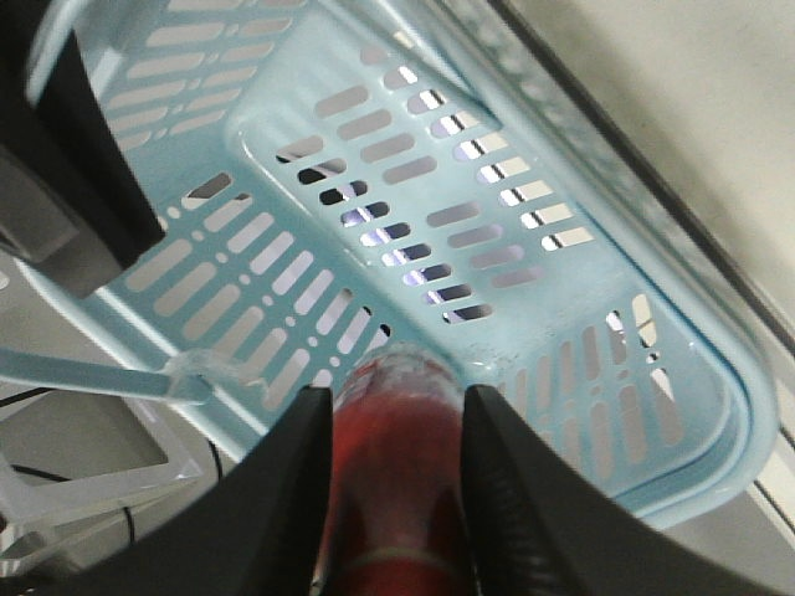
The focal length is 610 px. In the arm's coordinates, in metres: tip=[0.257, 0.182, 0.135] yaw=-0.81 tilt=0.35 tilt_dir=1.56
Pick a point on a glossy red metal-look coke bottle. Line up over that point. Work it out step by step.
Glossy red metal-look coke bottle: pixel (395, 534)
Going straight down, the gripper lands at: (396, 431)
Gap right in the picture ≈ 0.006 m
Gap up in the picture ≈ -0.007 m
Picture right, in the arm's axes = (cos(yaw), sin(yaw)) = (cos(-0.81), sin(-0.81)) = (0.689, -0.724)
Picture up, in the arm's axes = (-sin(yaw), cos(yaw)) = (0.724, 0.689)
Move = gap right × picture right + gap up × picture up = 0.006 × (0.689, -0.724) + (-0.007) × (0.724, 0.689) = (-0.001, -0.009) m
New position = tip + move = (0.257, 0.182) + (-0.001, -0.009) = (0.256, 0.173) m
Length of the move = √((-0.001)² + (-0.009)²) = 0.009 m
Lined up before moving (within 0.02 m)? 0.009 < 0.02, so yes
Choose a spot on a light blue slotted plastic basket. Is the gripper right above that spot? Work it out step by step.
Light blue slotted plastic basket: pixel (360, 191)
Going straight down, the gripper lands at: (396, 431)
Gap right in the picture ≈ -0.083 m
Gap up in the picture ≈ 0.050 m
Picture right, in the arm's axes = (cos(yaw), sin(yaw)) = (cos(-0.81), sin(-0.81)) = (0.689, -0.724)
Picture up, in the arm's axes = (-sin(yaw), cos(yaw)) = (0.724, 0.689)
Move = gap right × picture right + gap up × picture up = -0.083 × (0.689, -0.724) + 0.050 × (0.724, 0.689) = (-0.021, 0.095) m
New position = tip + move = (0.257, 0.182) + (-0.021, 0.095) = (0.236, 0.277) m
Length of the move = √((-0.021)² + 0.095²) = 0.097 m
Lined up (within 0.02 m)? 0.097 ≥ 0.02, so no
